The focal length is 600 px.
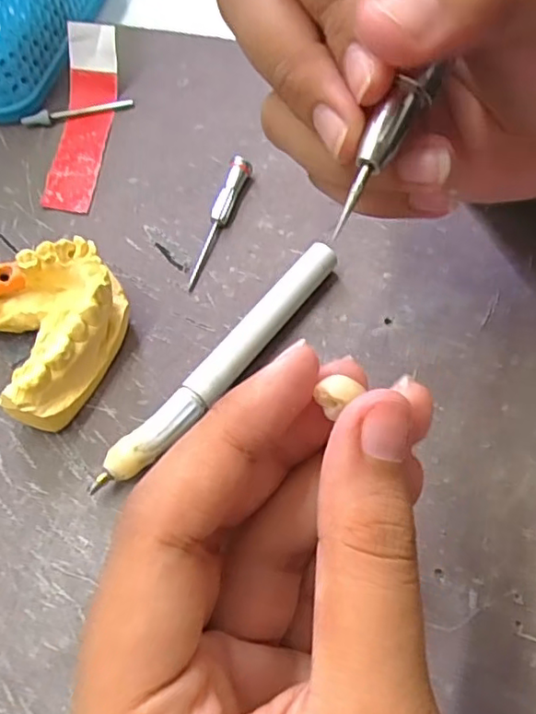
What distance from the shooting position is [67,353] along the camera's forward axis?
19.0 centimetres

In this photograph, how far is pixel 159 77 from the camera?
27.9 centimetres

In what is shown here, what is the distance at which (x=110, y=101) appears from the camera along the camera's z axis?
27.2cm

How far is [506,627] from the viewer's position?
167 mm

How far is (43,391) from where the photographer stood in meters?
0.188

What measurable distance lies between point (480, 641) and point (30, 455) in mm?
147

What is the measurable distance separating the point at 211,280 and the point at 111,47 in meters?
0.122

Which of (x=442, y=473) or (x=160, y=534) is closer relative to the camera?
(x=160, y=534)

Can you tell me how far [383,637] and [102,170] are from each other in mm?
220

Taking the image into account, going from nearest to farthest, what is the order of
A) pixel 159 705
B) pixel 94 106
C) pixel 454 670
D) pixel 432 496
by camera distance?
pixel 159 705, pixel 454 670, pixel 432 496, pixel 94 106

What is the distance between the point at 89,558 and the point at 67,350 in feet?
0.211

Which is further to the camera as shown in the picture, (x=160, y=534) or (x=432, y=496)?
(x=432, y=496)

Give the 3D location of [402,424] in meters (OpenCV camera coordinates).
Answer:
(0.024, 0.012, 0.106)

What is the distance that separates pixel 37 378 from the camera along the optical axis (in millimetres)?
186

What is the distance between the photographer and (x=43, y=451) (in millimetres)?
198

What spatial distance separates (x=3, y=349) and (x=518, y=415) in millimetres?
179

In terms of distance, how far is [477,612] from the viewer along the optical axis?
168mm

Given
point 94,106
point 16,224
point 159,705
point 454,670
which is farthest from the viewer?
point 94,106

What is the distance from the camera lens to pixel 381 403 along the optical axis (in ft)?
0.344

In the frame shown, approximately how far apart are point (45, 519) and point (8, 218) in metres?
0.125

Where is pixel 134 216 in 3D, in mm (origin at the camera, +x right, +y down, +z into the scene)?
(-53, -56, 242)

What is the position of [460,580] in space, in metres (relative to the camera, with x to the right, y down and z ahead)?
(0.056, 0.065, 0.173)

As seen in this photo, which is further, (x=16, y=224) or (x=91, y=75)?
(x=91, y=75)
